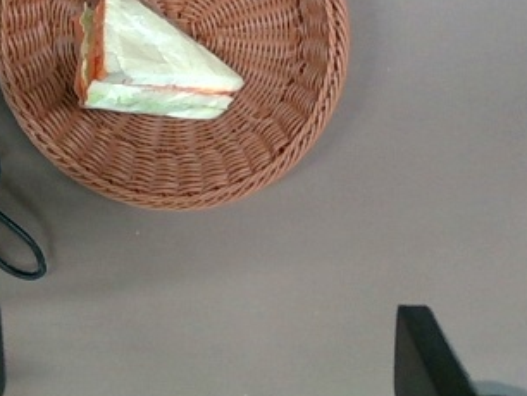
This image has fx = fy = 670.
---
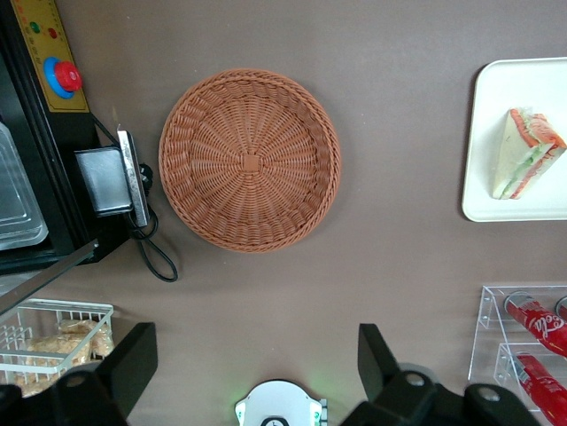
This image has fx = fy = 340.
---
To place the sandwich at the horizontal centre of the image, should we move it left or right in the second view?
left
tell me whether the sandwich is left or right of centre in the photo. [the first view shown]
left
